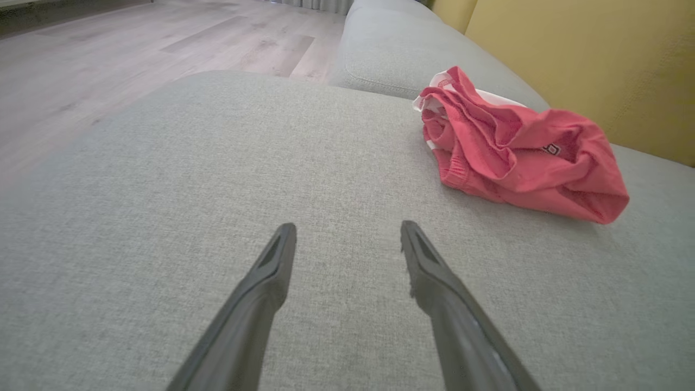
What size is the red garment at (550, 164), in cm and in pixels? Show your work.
Actual size ~ 18.1 cm
Endpoints: (422, 114), (627, 195)
Size in pixels = sqrt((627 - 422)**2 + (195 - 114)**2) = 220 px
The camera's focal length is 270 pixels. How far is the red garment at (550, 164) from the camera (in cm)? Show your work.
Depth = focal length * actual size / size in pixels = 270 * 18.1 / 220 = 22.2 cm
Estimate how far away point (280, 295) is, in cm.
8.2
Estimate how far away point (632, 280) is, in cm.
19.5
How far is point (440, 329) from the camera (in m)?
0.073
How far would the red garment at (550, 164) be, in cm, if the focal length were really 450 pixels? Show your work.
Depth = focal length * actual size / size in pixels = 450 * 18.1 / 220 = 37.0 cm
